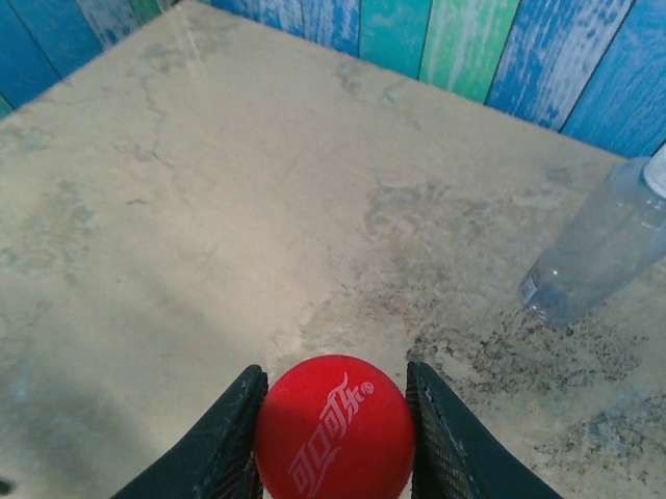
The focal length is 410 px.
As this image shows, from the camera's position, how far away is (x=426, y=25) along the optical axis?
1.596 ft

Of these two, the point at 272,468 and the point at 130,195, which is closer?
the point at 272,468

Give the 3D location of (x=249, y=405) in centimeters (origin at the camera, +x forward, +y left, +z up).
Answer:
(7.5, 1.5, -2.9)

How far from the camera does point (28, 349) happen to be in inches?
14.10

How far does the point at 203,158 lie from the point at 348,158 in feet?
0.55

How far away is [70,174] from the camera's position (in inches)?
18.40

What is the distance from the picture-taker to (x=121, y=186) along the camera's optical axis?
1.487 ft

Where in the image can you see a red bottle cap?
(335, 426)

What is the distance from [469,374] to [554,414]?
2.65 inches

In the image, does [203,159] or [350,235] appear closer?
[350,235]

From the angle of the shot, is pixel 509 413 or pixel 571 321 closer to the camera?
pixel 509 413

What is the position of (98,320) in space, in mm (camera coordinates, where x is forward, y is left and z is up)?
(370, 215, -67)

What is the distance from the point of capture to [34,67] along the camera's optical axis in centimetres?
58.5

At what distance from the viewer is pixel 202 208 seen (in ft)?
1.42

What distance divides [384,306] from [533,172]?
0.23m

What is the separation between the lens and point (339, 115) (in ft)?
1.63

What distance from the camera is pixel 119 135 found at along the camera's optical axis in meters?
0.50

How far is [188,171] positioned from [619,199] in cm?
40.4
